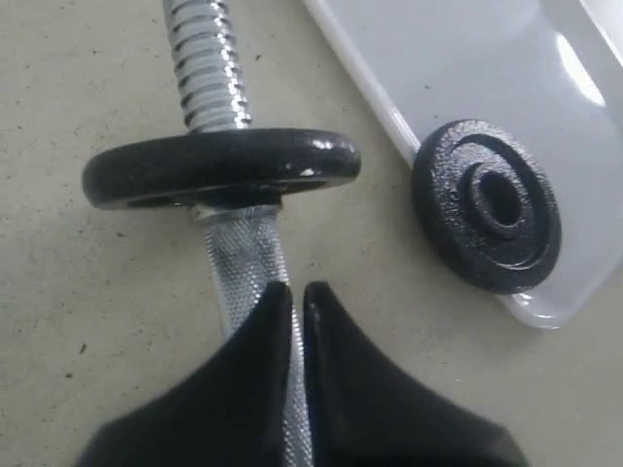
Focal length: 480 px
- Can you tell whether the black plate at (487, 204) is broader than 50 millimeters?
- yes
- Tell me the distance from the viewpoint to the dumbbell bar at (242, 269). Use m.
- 0.151 meters
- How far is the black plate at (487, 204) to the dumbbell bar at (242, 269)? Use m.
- 0.144 meters
